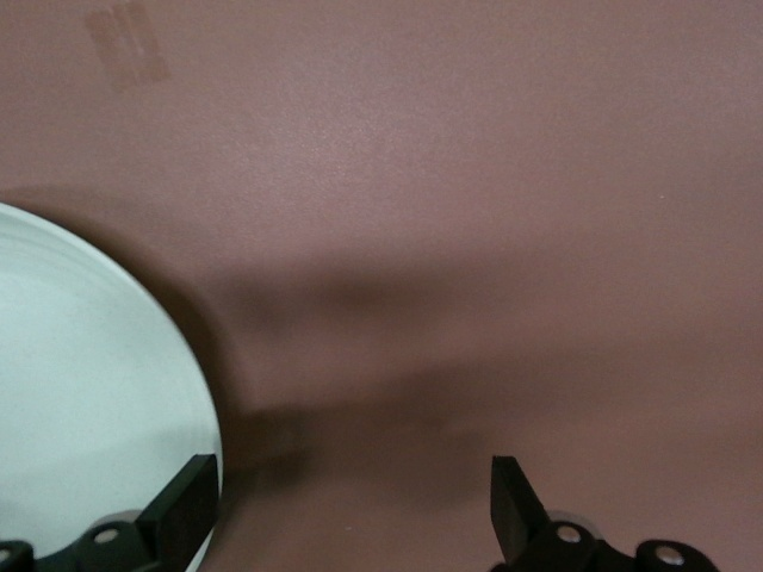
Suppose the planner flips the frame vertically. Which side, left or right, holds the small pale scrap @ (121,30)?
left
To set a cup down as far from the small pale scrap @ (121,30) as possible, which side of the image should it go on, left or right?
right
